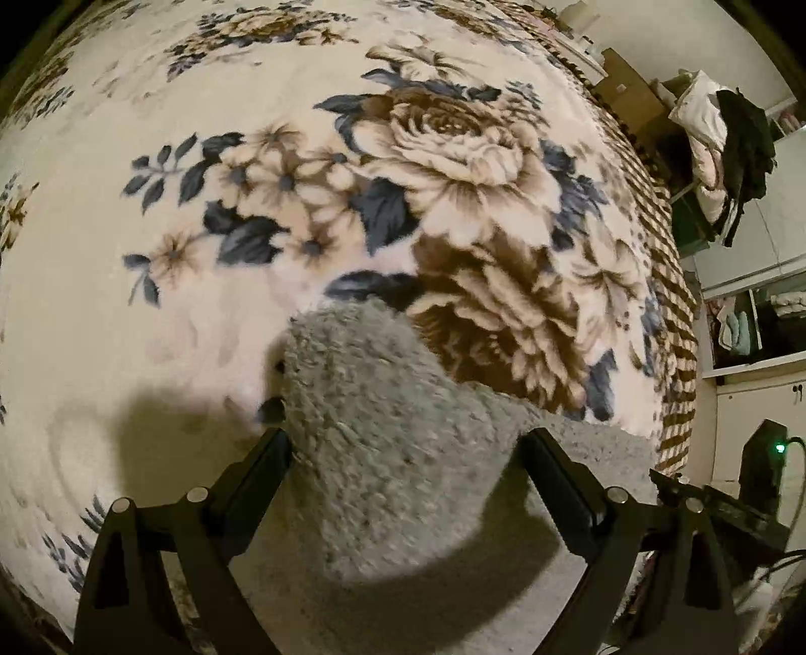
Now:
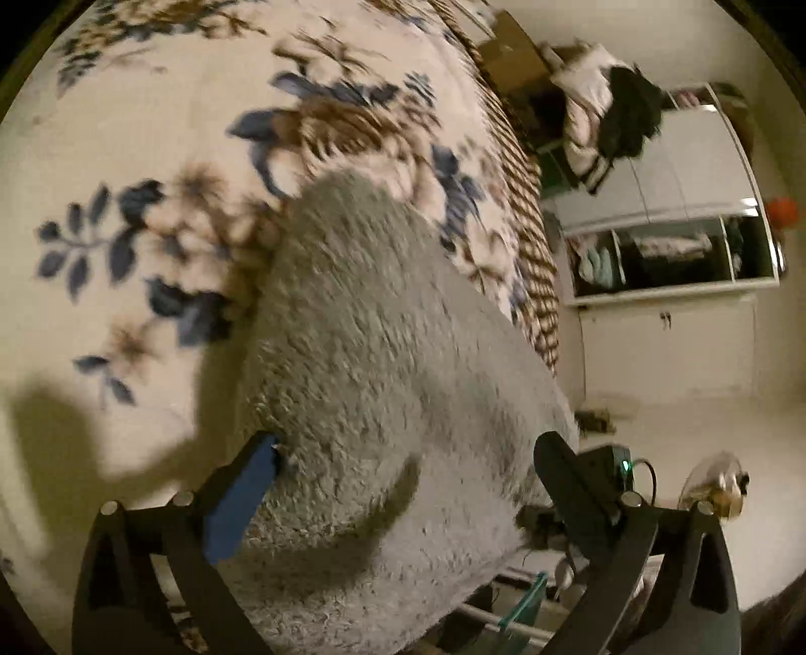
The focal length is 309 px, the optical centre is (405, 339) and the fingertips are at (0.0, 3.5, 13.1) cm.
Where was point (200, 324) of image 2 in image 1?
[244, 244]
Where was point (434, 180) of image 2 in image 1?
[544, 170]
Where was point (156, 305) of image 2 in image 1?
[210, 222]
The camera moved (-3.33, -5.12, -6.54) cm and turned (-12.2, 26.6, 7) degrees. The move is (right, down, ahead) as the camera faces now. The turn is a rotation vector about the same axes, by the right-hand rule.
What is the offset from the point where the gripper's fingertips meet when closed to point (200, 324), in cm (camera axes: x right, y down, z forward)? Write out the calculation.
In image 1: (244, 244)
Lens distortion: significant, but it mostly cancels in the depth
With the camera's turn undone = (244, 244) rotated by (12.2, -26.6, -7) degrees = (-98, 131)
Disparity in x = -98 - 200 = -298 px
Pixels from centre = -98 - 405 = -503 px
Depth = (focal length * move right - pixels from centre * move ahead) / disparity = (309 * (-3.33) - (-503) * (-6.54)) / (-298) = (-1028.97 - 3289.62) / (-298) = -4318.59 / (-298) = 14.5 cm
Right of the camera ≈ -11.4 cm
Down from the camera ≈ -0.9 cm
From the fingertips = (right, down, depth) - fingertips = (-11.4, -0.9, 14.5) - (0.0, 3.5, 13.1) = (-11.4, -4.4, 1.4) cm
Between the fingers? no
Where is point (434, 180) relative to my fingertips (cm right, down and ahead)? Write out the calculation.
In image 1: (544, 170)
Lens distortion: too large to triangulate
Estimated depth ≈ 29.5 cm
Right of the camera ≈ 3.1 cm
Down from the camera ≈ -16.8 cm
From the fingertips = (right, down, depth) - fingertips = (3.1, -16.8, 29.5) - (0.0, 3.5, 13.1) = (3.1, -20.3, 16.4) cm
Between the fingers? no
